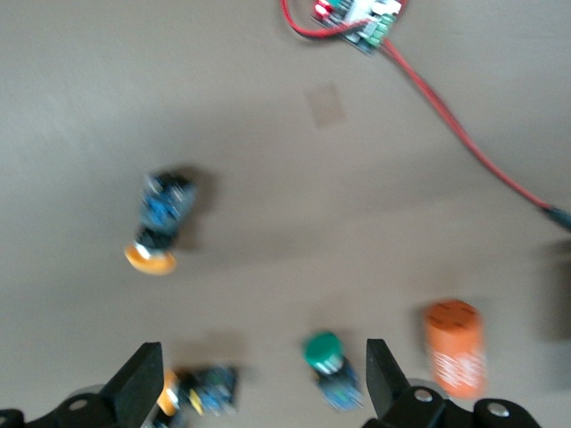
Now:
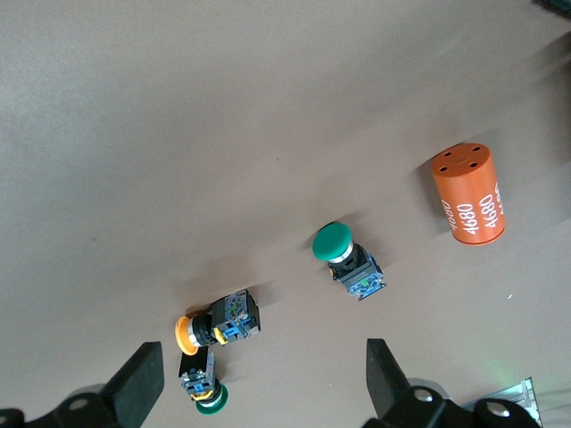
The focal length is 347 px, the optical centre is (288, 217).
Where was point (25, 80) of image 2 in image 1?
[125, 158]
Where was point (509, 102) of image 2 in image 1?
[506, 277]
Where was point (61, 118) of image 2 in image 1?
[138, 189]
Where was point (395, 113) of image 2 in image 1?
[404, 259]
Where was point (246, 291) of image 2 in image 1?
[235, 369]
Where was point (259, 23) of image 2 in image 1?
[311, 166]
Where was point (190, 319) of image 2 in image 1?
[177, 378]
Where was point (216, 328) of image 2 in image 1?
[197, 395]
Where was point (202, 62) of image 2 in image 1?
[260, 181]
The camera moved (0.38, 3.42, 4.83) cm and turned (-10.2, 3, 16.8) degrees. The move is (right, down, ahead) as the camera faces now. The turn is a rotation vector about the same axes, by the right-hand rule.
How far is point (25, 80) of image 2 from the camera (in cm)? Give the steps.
Match in image 1: (125, 158)
Lens distortion: small
Corrected for the turn = (125, 158) rotated by (10.2, -3, -16.8) degrees = (76, 147)
Shift in y = 147 - 80 = 67 px
Pixels from centre = 147 - 217 = -70 px
Depth = (focal length * move down - pixels from centre * move ahead) / shift = (347 * 3.42 - (-70) * 4.83) / 67 = (1186.74 - (-338.1)) / 67 = 1524.84 / 67 = 22.8 cm
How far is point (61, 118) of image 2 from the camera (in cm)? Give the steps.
Match in image 1: (138, 189)
Lens distortion: small
Corrected for the turn = (138, 189) rotated by (10.2, -3, -16.8) degrees = (102, 175)
Shift in y = 175 - 118 = 57 px
Pixels from centre = 175 - 217 = -42 px
Depth = (focal length * move down - pixels from centre * move ahead) / shift = (347 * 3.42 - (-42) * 4.83) / 57 = (1186.74 - (-202.86)) / 57 = 1389.6 / 57 = 24.4 cm
